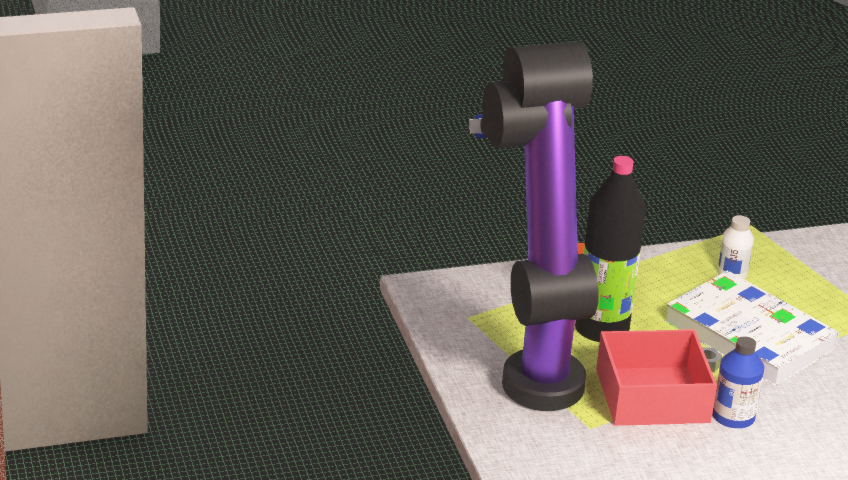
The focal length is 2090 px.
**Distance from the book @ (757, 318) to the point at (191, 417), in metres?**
1.43 m

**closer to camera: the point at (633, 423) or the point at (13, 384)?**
the point at (633, 423)

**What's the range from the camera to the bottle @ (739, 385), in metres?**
3.12 m

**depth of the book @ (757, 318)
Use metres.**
3.35 m

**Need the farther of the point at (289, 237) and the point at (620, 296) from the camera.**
the point at (289, 237)

